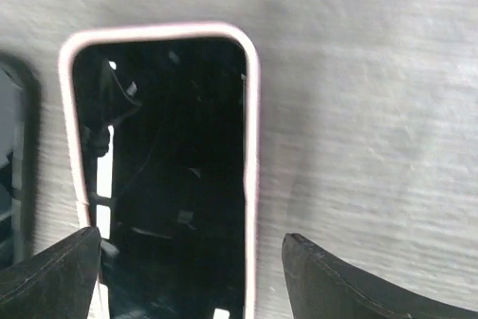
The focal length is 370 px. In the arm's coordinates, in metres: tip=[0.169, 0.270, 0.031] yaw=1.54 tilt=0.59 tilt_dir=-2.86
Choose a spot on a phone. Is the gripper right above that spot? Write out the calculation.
Phone: at (160, 98)
Spot straight below the gripper: (195, 230)
Gap right in the image ≈ -0.015 m
Gap up in the image ≈ 0.055 m
Image right, in the arm's axes = (cos(yaw), sin(yaw)) = (cos(1.54), sin(1.54)) = (0.031, 1.000)
Image up, in the arm's axes = (-sin(yaw), cos(yaw)) = (-1.000, 0.031)
Move = gap right * image right + gap up * image up = -0.015 * (0.031, 1.000) + 0.055 * (-1.000, 0.031) = (-0.055, -0.013) m
Goal = tip + move = (0.169, 0.270) + (-0.055, -0.013) = (0.114, 0.257) m
Length of the move = sqrt((-0.055)^2 + (-0.013)^2) = 0.057 m
Lined up (within 0.02 m)? 0.057 >= 0.02, so no
